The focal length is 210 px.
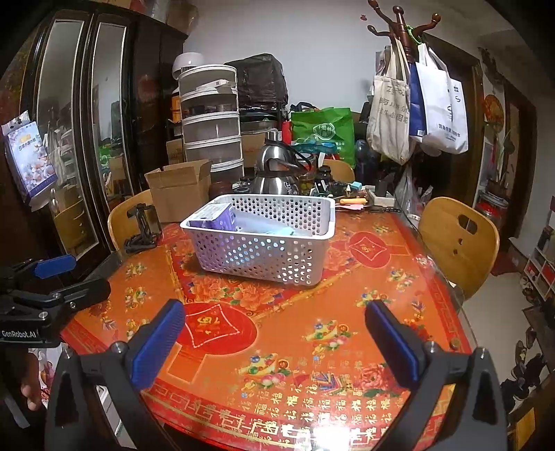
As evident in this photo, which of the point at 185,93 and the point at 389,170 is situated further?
the point at 389,170

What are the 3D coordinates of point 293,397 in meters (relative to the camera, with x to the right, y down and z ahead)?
(0.025, 0.210, 0.224)

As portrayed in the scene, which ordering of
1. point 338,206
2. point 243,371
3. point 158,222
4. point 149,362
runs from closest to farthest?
point 149,362
point 243,371
point 158,222
point 338,206

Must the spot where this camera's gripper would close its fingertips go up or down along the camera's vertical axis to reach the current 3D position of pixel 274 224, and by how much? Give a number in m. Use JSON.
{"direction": "up", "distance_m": 0.065}

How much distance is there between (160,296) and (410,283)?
0.541 meters

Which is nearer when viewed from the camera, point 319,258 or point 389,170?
point 319,258

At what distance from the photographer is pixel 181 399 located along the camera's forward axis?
0.212m

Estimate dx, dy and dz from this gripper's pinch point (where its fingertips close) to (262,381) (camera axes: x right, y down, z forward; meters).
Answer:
(-0.018, 0.163, 0.119)

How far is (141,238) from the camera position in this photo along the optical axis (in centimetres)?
57.3

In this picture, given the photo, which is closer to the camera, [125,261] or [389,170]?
[125,261]

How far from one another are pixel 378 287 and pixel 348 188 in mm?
538

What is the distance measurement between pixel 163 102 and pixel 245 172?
80.2cm

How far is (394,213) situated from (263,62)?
106.4 cm

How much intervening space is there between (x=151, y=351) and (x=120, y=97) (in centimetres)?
125.1

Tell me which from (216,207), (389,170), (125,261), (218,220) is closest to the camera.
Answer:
(218,220)

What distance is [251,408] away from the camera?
0.210 meters

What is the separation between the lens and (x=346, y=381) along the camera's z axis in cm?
23.5

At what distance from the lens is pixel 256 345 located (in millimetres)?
304

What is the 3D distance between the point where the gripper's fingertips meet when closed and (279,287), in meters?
0.296

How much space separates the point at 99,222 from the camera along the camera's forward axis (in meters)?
0.779

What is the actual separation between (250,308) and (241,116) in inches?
41.94

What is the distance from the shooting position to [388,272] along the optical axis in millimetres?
430

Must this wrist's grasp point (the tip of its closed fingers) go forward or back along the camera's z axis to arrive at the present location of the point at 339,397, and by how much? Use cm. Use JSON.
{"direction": "forward", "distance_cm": 8.6}

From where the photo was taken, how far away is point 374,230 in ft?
1.984

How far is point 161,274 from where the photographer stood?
463 millimetres

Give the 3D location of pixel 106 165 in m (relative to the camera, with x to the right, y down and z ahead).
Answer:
(-1.497, -0.647, 1.377)

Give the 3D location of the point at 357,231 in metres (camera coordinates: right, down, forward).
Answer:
(0.247, -0.021, 0.605)
